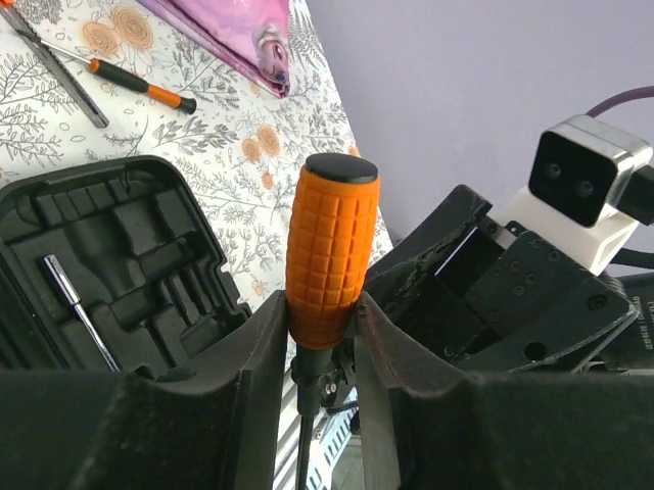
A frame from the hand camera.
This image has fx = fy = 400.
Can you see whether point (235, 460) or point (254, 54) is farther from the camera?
Point (254, 54) is more distant.
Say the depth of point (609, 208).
Maybe 18.5 cm.
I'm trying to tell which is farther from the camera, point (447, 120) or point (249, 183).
Probably point (447, 120).
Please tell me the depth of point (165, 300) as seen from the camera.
30.6 cm, roughly.
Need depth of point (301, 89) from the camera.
Somewhere near 58.2 cm.
